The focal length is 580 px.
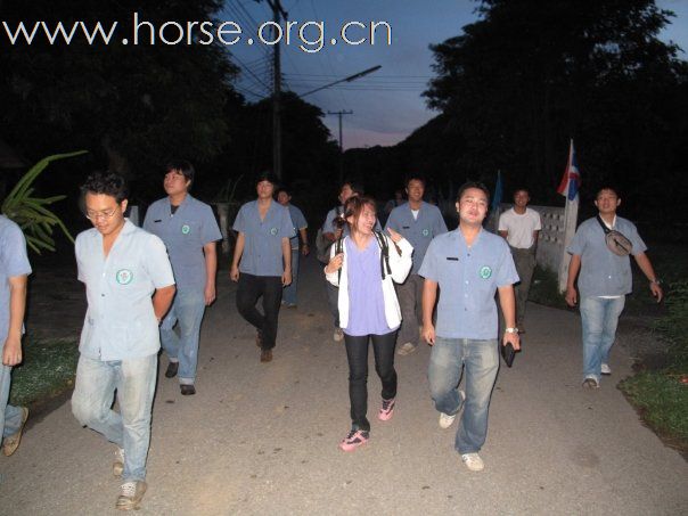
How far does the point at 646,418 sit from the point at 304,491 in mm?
2948

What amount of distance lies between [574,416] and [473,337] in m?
1.69

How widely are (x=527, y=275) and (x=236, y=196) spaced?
18.4m

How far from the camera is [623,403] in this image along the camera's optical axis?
5102 mm

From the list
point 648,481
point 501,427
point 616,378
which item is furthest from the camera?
point 616,378

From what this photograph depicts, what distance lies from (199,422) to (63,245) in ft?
57.8

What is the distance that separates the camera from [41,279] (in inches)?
480

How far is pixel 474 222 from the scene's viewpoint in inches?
149

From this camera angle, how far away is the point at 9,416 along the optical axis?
4066 mm

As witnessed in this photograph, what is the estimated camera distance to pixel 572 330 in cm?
795

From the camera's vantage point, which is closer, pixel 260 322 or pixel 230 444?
pixel 230 444

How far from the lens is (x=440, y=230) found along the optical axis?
6.66 metres

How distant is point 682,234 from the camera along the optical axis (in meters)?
20.7

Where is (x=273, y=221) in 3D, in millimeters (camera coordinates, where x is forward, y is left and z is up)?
(6191, 744, 387)

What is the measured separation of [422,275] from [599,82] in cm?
2629

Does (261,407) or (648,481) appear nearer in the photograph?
(648,481)

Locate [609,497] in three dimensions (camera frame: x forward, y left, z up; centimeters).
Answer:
(353, -161, -145)

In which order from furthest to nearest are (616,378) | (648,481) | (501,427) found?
(616,378) > (501,427) > (648,481)

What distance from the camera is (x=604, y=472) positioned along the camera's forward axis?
3.84 meters

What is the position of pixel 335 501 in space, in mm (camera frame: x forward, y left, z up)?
(3465, 51, -1448)

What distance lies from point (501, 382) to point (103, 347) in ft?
12.7

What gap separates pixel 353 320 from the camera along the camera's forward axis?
4.12 metres

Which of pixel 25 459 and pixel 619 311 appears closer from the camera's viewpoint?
pixel 25 459
